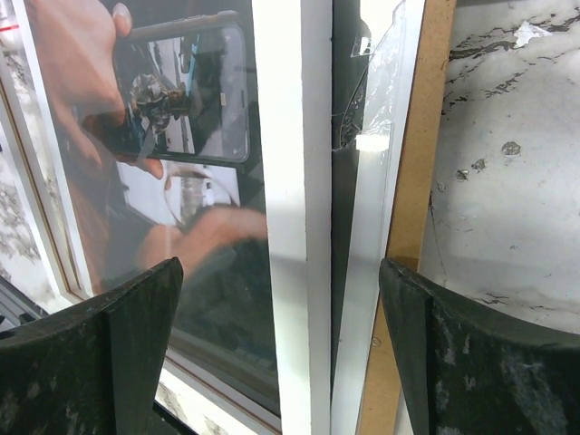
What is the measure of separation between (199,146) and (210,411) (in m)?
0.205

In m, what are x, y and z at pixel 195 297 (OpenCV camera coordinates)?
(-0.067, 0.053, 0.244)

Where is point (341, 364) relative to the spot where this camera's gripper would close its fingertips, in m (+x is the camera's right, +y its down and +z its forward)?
(0.031, 0.055, 0.034)

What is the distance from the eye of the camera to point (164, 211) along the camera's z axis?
0.759 feet

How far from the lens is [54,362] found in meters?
0.071

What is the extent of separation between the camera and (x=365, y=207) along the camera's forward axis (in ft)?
0.476

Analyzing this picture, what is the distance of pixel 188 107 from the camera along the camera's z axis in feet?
0.613

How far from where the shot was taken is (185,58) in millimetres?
177

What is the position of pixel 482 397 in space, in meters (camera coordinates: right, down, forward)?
(0.037, 0.035, 0.069)

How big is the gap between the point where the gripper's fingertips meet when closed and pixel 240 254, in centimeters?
5.7

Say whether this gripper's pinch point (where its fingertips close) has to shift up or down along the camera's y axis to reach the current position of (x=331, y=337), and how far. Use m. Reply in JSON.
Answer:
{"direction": "down", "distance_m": 0.040}

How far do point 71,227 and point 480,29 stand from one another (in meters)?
0.348

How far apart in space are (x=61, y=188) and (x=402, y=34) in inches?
12.23

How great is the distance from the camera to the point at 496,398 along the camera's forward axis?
0.064m

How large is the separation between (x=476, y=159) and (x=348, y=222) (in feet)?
0.181

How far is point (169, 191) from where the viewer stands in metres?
0.221

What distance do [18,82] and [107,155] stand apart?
0.203 meters

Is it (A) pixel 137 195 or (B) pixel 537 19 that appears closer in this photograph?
(B) pixel 537 19

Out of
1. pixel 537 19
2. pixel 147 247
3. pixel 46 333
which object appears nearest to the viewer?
pixel 46 333

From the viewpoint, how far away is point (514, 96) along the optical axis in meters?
0.123

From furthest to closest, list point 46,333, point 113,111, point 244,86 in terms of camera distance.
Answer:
point 113,111 > point 244,86 > point 46,333

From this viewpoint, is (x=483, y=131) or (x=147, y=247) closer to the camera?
(x=483, y=131)

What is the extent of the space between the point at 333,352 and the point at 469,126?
12.4cm

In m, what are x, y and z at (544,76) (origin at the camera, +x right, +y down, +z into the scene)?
(0.084, -0.048, 0.117)

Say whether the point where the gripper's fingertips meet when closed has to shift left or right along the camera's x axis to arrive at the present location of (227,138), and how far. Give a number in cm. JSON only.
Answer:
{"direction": "left", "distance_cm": 2.7}

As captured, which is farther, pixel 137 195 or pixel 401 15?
pixel 137 195

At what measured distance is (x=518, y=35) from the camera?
0.389ft
